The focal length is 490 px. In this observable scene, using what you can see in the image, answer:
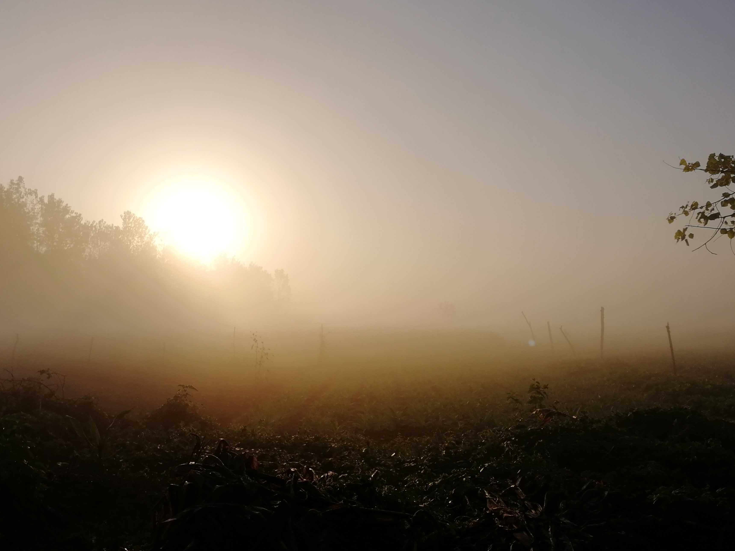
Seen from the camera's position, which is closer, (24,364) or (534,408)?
(534,408)

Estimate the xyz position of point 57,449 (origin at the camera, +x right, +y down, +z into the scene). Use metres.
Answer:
(-6.38, 3.59, 9.84)

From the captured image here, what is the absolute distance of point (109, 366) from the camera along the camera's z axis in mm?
26934

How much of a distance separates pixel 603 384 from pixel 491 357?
2004 centimetres

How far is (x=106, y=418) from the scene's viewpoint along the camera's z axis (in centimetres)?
1273

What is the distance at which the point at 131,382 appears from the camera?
22.3m

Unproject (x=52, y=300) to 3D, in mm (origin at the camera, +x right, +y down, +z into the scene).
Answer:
(-31397, 2511, 47987)

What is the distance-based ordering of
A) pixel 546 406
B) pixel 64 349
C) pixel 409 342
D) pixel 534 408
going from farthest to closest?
pixel 409 342
pixel 64 349
pixel 546 406
pixel 534 408

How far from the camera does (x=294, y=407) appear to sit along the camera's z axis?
17.5m

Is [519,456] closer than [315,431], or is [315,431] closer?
[519,456]

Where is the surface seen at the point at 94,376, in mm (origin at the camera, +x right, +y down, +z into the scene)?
(-13174, 4874, 23153)

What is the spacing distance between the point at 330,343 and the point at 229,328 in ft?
82.1

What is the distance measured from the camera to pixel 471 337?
229 feet

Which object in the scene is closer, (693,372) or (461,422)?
(461,422)

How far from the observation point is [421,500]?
673 cm

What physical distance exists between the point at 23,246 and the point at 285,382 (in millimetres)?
35086

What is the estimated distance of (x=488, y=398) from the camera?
18.7 m

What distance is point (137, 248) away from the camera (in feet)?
188

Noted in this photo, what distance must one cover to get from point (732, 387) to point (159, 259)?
58.0 m

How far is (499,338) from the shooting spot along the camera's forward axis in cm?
7095

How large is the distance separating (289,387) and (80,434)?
13.1 metres

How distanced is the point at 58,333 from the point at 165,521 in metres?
48.2

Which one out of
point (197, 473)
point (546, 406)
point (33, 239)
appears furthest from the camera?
point (33, 239)
